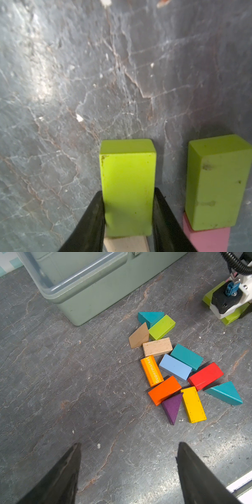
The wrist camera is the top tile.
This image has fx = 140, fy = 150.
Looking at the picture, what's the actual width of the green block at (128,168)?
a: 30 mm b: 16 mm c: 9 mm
a

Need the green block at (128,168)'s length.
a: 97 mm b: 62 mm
b

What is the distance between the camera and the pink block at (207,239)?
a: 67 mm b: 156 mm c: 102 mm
c

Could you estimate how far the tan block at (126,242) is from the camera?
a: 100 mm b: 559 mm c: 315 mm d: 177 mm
a

